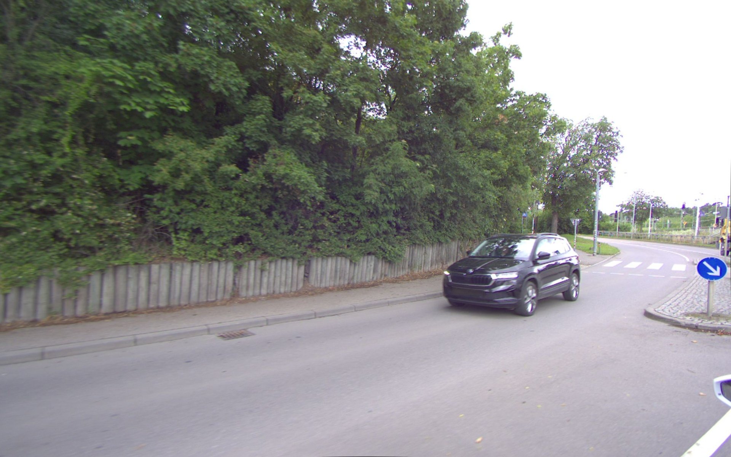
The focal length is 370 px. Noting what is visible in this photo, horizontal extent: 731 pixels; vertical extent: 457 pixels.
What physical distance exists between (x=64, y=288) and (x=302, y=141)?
17.2ft

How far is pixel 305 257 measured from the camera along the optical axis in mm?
9387

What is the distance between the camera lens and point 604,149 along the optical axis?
41.6 meters

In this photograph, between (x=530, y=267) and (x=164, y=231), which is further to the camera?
(x=164, y=231)

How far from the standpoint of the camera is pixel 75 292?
6.19 m

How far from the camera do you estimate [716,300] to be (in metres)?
8.02

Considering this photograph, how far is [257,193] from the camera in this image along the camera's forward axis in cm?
800

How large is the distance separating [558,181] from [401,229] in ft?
122

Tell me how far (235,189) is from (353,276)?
427cm

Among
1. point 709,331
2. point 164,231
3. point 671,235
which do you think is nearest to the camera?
point 709,331

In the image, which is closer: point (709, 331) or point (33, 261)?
point (33, 261)

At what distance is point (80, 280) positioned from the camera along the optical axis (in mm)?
6201

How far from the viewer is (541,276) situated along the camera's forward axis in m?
8.02

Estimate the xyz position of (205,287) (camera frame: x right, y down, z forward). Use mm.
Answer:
(-3295, 1092, 7590)

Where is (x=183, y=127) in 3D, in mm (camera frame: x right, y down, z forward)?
(-3600, -1940, 7288)

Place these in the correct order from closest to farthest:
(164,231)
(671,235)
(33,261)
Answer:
1. (33,261)
2. (164,231)
3. (671,235)

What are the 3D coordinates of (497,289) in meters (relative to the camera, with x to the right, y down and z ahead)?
(2.66, 1.16, 7.75)

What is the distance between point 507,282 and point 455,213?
6.47 meters

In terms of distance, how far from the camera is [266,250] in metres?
8.49

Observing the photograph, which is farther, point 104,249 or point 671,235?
point 671,235

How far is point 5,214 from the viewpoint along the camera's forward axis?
5862 millimetres

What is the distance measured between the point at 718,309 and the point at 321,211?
8531 millimetres

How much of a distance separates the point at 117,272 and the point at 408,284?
6737 millimetres
